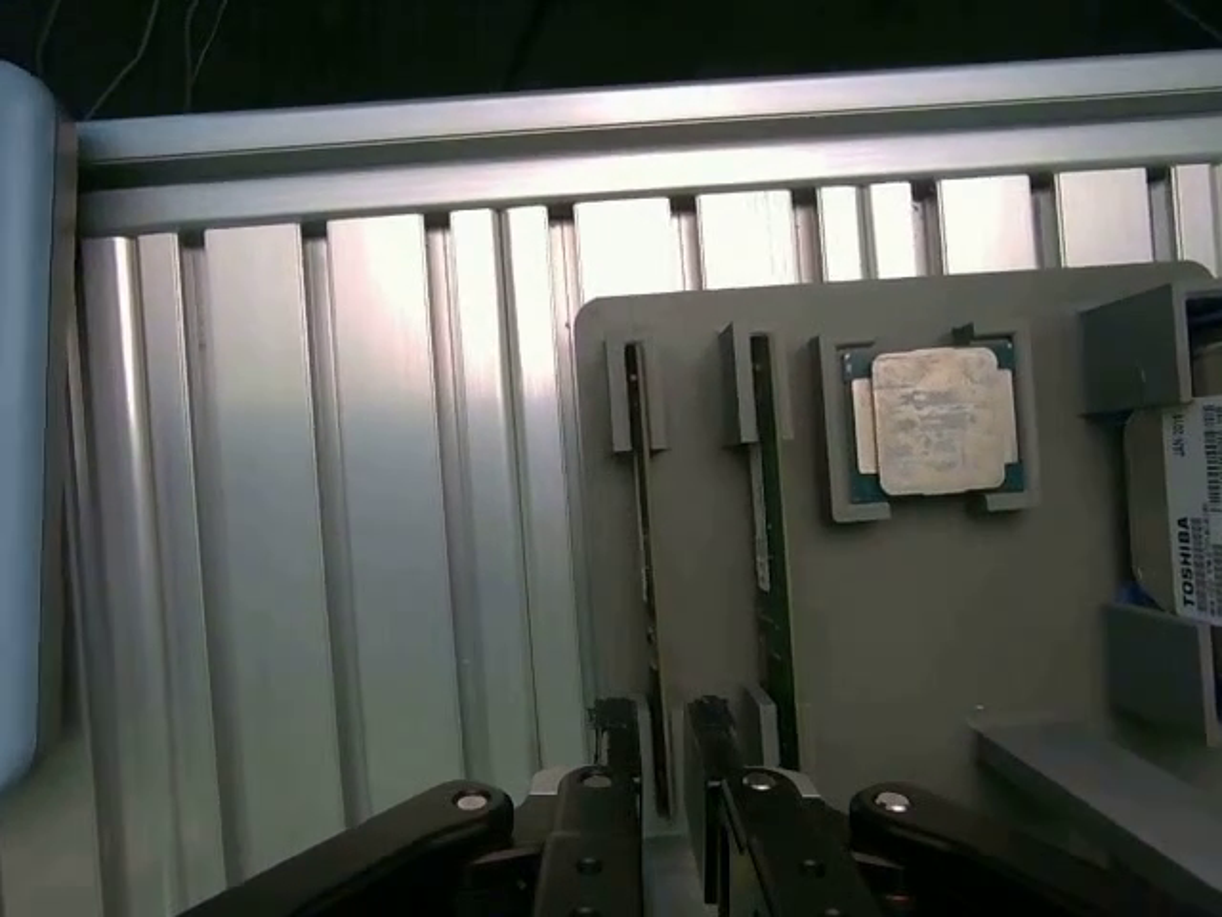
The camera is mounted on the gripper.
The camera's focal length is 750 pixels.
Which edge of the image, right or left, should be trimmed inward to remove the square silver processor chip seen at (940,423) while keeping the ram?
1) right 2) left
1)
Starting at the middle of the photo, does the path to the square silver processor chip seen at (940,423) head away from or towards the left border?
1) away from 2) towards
1)
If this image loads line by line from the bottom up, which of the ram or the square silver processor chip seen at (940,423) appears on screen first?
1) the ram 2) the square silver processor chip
1)
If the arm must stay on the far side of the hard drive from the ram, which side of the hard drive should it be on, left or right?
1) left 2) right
2)
